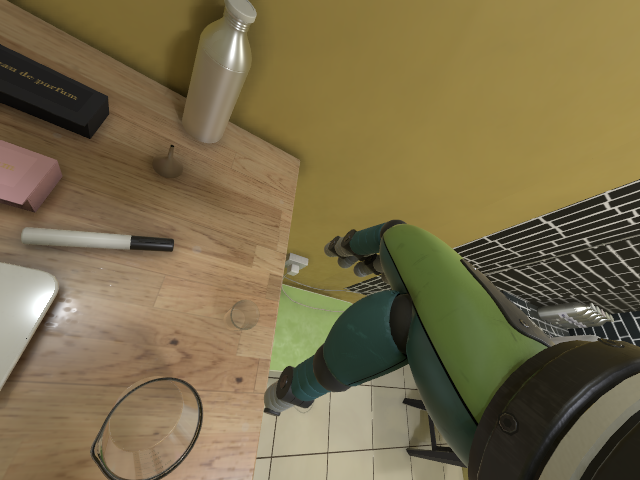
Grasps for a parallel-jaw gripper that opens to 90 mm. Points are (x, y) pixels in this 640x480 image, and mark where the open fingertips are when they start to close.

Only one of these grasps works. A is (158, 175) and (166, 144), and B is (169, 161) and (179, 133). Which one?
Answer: A

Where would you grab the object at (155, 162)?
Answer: [[161, 142], [177, 179]]

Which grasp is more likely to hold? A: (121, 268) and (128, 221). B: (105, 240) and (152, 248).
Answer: A

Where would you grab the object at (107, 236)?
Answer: [[104, 258], [108, 228]]

